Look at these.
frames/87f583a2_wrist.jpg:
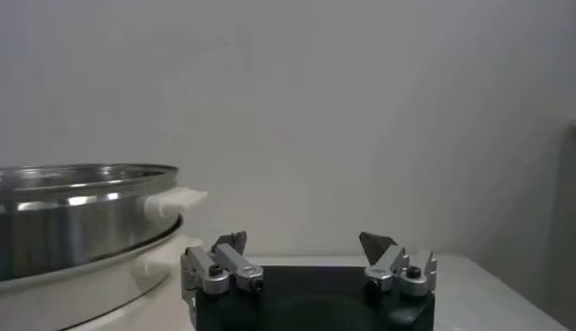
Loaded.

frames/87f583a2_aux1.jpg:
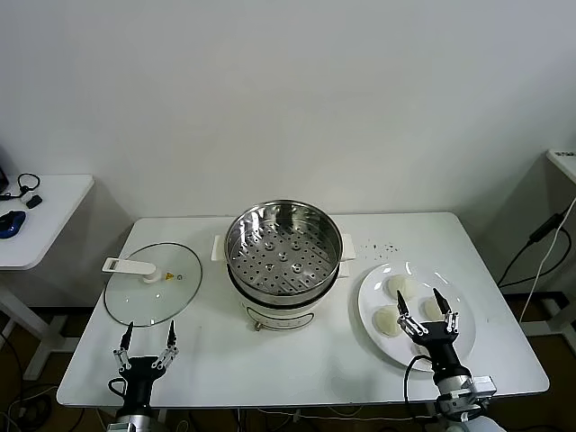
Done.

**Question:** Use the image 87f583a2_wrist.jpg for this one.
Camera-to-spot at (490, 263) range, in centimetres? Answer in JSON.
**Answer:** {"value_cm": 62.5}

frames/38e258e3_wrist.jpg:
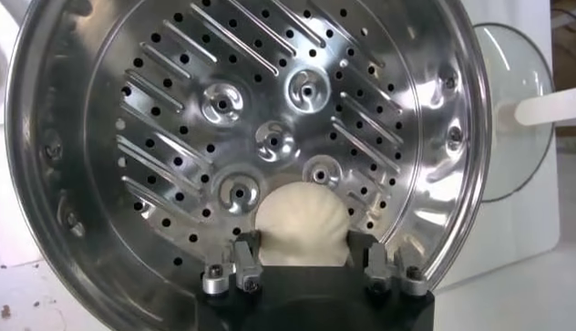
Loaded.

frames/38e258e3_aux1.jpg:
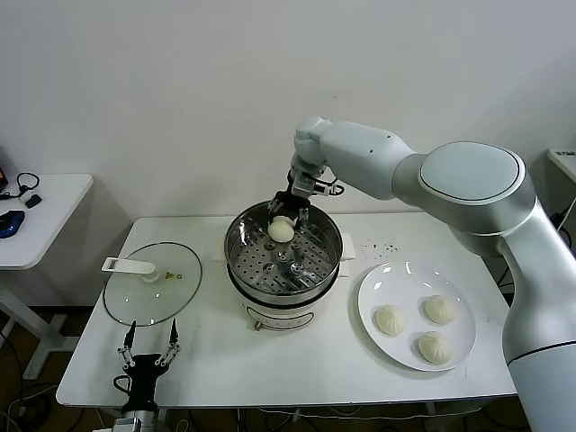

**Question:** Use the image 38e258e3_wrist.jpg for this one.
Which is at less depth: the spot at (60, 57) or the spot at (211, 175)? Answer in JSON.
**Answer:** {"value": "spot at (60, 57)"}

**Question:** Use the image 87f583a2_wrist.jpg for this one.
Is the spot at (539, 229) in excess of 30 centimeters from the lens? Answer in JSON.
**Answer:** {"value": true}

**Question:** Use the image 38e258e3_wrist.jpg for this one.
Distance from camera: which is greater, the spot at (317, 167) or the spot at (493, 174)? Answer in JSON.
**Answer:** {"value": "spot at (493, 174)"}

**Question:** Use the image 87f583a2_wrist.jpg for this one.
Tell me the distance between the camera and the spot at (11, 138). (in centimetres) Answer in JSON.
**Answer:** {"value_cm": 60.1}

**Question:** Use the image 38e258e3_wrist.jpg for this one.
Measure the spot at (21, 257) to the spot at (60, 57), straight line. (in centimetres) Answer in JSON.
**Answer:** {"value_cm": 11.8}

